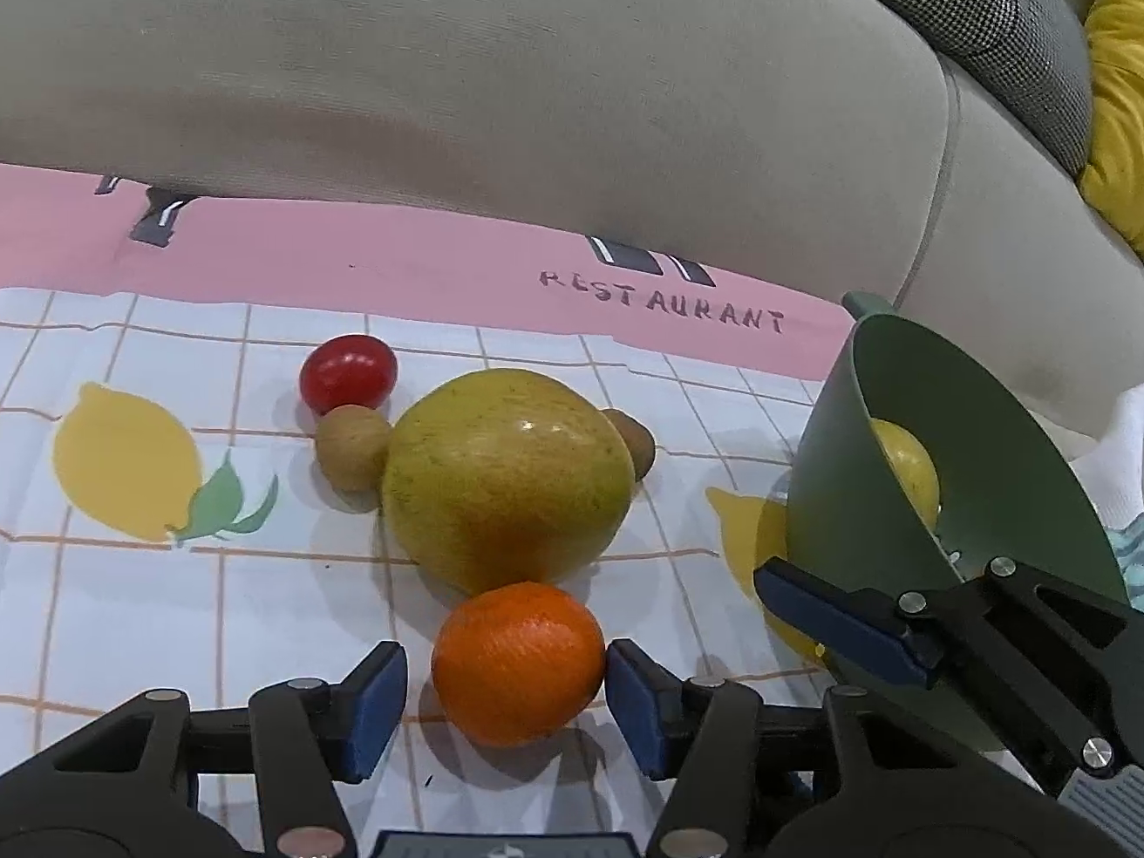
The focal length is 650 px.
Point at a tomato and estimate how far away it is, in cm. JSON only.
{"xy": [353, 368], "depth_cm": 20.5}
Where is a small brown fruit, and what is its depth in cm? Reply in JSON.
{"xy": [353, 435], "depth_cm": 18.9}
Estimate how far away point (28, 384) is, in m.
0.180
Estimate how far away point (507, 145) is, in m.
0.346
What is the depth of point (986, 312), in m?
0.504
